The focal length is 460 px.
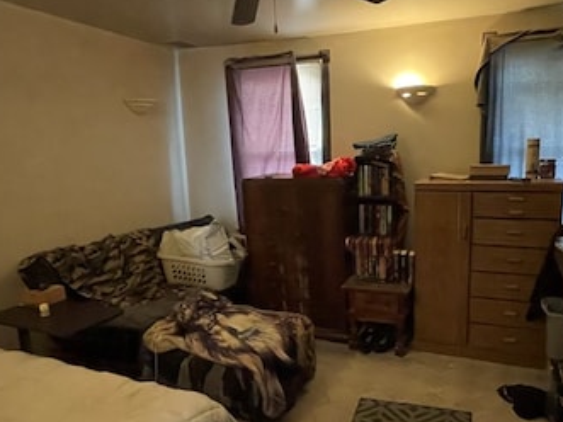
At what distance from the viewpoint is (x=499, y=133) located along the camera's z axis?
3.19 metres

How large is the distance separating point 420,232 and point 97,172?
2.41 metres

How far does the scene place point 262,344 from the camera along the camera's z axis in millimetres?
2419

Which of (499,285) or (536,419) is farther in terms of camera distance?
(499,285)

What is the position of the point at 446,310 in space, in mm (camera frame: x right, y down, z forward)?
(1124, 677, 2969)

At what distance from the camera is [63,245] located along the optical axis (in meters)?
3.37

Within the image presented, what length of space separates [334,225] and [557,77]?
71.7 inches

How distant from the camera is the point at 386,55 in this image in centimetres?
358

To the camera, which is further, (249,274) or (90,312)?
(249,274)

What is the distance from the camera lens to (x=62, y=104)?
3381mm

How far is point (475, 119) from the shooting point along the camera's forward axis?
3351mm

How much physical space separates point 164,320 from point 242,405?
0.72 metres

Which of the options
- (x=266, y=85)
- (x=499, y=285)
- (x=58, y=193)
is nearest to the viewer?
(x=499, y=285)

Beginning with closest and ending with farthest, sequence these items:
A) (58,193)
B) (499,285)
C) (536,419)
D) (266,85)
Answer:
(536,419)
(499,285)
(58,193)
(266,85)

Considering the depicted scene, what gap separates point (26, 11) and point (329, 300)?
2.74 meters

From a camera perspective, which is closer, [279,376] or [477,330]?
[279,376]

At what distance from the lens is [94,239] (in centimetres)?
360

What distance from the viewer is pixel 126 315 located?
2.92 meters

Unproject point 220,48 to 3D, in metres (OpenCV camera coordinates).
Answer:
(-0.50, -1.40, 4.19)

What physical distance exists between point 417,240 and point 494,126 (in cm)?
103

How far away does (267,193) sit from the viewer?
3.48 metres

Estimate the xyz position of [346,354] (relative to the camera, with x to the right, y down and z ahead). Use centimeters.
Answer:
(47, 102, 315)

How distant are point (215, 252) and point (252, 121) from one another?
1.21 m
